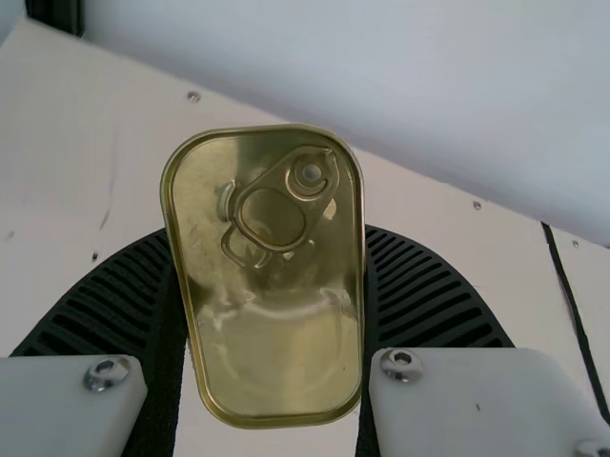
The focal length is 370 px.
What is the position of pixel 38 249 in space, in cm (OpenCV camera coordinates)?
(-20.1, 2.1, 27.8)

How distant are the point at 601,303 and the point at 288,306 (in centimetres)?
73.0

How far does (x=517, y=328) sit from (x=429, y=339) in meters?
0.504

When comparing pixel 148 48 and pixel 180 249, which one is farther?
pixel 148 48

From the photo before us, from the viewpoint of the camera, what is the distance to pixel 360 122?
0.512 metres

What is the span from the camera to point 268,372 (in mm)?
108

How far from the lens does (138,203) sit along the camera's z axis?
328mm

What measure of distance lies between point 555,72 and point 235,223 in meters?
0.484

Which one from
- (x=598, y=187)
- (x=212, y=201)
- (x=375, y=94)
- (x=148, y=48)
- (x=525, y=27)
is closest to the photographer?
(x=212, y=201)

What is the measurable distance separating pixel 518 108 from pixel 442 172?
146 millimetres

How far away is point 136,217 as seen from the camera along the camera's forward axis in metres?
0.322

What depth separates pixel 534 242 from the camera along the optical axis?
60.3 cm

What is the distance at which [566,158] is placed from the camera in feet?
1.802

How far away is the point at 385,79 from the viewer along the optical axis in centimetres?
45.1

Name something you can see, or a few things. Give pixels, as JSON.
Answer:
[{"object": "ring-pull", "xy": [274, 217]}]

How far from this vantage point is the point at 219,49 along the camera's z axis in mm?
424

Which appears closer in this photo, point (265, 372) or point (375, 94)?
point (265, 372)

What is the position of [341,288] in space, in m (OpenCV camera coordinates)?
(0.010, 0.018, 0.104)
